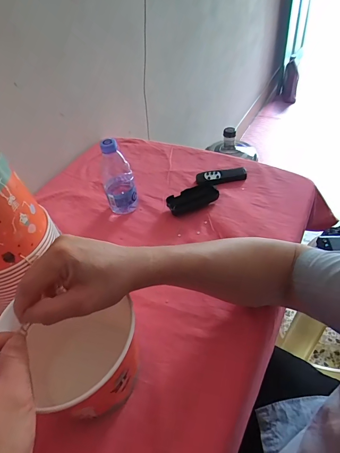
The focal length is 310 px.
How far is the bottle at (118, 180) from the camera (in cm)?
63.3
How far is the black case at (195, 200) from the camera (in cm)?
66.8
